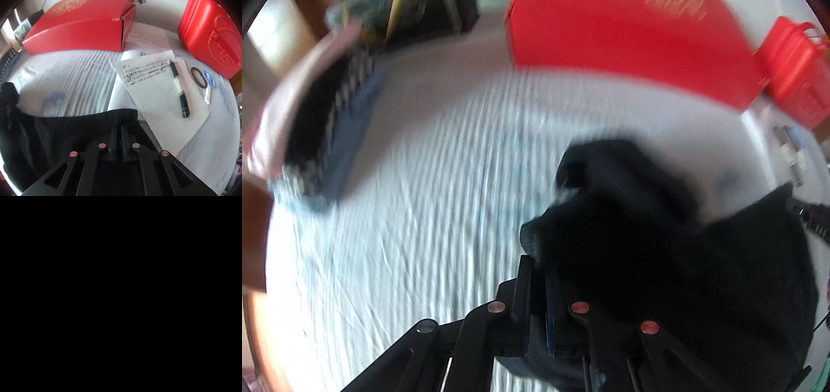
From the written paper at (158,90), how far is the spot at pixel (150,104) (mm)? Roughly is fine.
31
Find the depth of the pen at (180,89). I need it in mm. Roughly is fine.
145
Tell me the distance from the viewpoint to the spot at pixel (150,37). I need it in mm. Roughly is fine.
203
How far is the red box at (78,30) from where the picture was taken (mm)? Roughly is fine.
128
